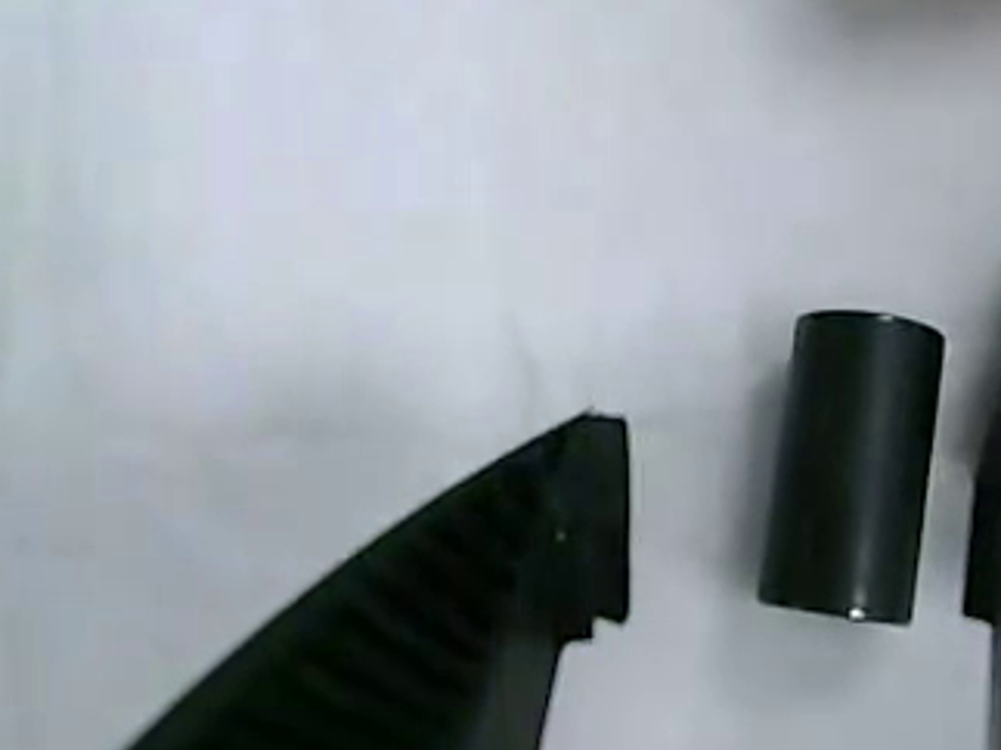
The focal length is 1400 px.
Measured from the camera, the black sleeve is 154 mm away.
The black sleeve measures 16 mm across.
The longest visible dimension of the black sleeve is 33 mm.
